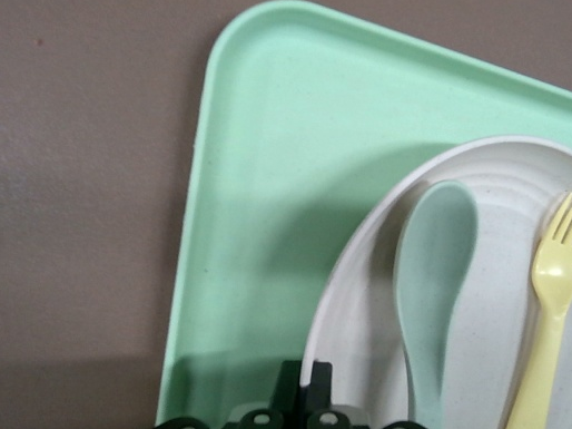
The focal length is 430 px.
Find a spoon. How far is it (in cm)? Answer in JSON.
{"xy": [432, 282], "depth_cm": 15.6}
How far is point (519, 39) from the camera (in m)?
0.206
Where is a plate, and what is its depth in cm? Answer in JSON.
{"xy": [485, 338], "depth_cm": 18.3}
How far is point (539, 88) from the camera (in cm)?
19.7
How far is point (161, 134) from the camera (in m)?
0.157
